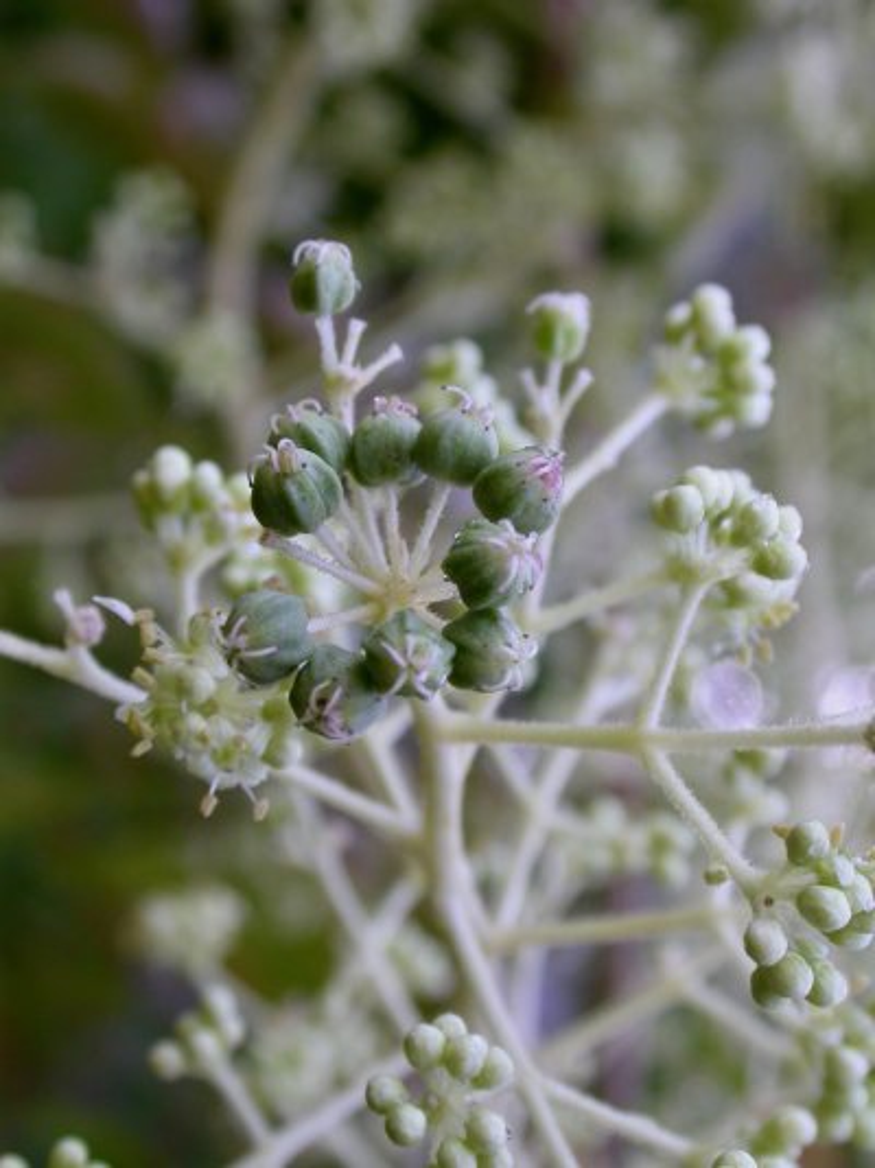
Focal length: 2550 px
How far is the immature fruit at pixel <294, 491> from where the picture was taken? ~0.097 m
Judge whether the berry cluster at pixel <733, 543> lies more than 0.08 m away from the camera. yes
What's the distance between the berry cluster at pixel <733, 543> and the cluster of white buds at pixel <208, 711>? ~0.023 m
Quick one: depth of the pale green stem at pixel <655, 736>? ~0.105 m
